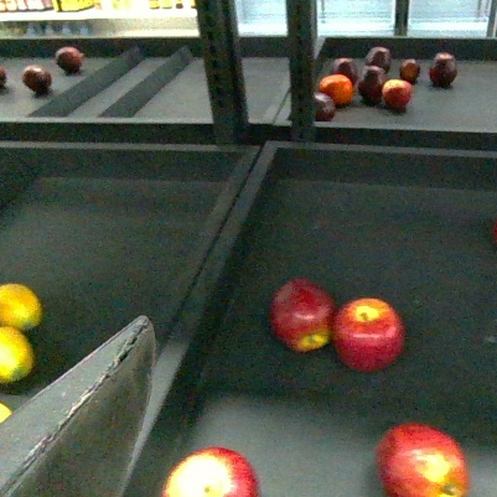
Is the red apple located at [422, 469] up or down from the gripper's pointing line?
It's down.
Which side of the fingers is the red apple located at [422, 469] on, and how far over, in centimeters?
Just about 8.5 cm right.
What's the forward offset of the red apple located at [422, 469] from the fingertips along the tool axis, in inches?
The red apple located at [422, 469]: 7.6 in.
